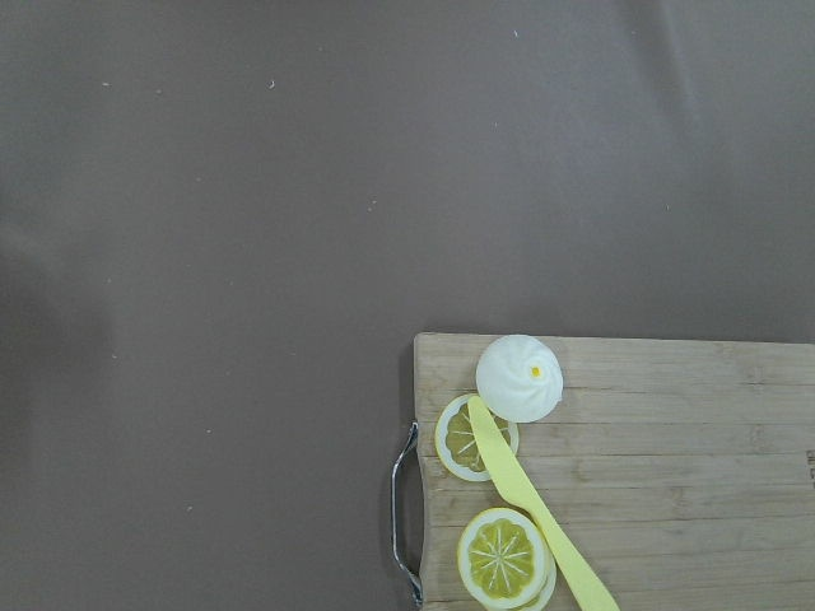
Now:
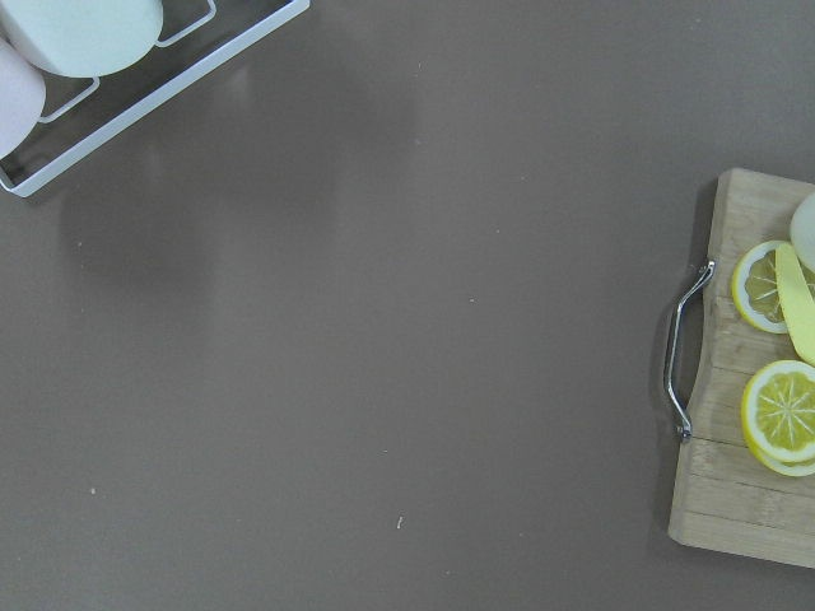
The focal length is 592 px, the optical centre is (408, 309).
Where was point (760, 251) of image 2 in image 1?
[454, 406]
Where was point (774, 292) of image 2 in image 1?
[473, 443]
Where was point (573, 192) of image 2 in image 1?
[279, 381]
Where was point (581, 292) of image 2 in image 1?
[300, 477]
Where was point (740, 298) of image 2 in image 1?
[444, 455]
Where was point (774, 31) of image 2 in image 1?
[441, 203]
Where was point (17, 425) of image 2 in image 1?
out of view
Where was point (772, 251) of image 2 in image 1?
[464, 405]
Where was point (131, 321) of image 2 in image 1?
out of view
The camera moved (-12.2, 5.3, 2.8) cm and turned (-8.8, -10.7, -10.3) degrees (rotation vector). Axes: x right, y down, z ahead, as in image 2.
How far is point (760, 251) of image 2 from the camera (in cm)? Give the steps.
Match in image 1: (454, 406)
Lens distortion: small
Corrected for the turn = (454, 406) rotated by (8.8, 10.7, 10.3) degrees = (556, 333)
Shift in x = 556 - 760 = -204 px
Pixels from centre = 556 - 408 = 148 px
Depth = (focal length · move right - pixels from centre · move ahead) / shift = (592 · (-12.2) - 148 · 2.8) / (-204) = (-7222.4 - 414.4) / (-204) = -7636.8 / (-204) = 37.4 cm
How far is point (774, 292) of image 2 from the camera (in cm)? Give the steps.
Match in image 1: (473, 443)
Lens distortion: small
Corrected for the turn = (473, 443) rotated by (8.8, 10.7, 10.3) degrees = (568, 373)
Shift in x = 568 - 774 = -206 px
Pixels from centre = 568 - 408 = 160 px
Depth = (focal length · move right - pixels from centre · move ahead) / shift = (592 · (-12.2) - 160 · 2.8) / (-206) = (-7222.4 - 448) / (-206) = -7670.4 / (-206) = 37.2 cm
